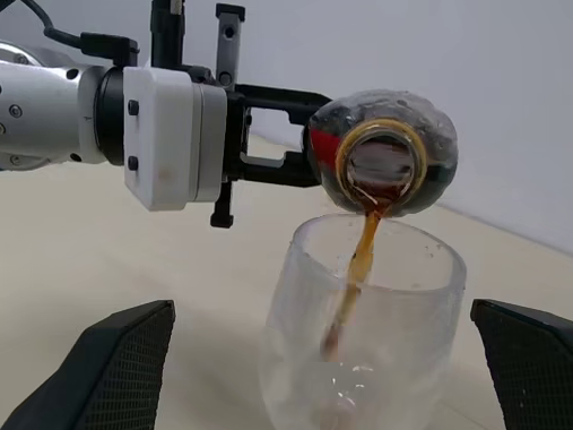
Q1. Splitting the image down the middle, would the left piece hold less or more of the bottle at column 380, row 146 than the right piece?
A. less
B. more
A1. A. less

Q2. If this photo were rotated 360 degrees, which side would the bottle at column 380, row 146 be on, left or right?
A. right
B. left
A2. A. right

